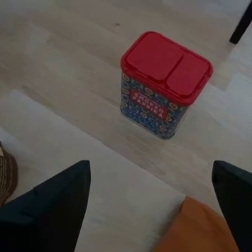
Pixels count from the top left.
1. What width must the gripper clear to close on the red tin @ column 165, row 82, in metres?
0.065 metres
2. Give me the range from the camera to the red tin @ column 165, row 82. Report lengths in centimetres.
17.7 centimetres
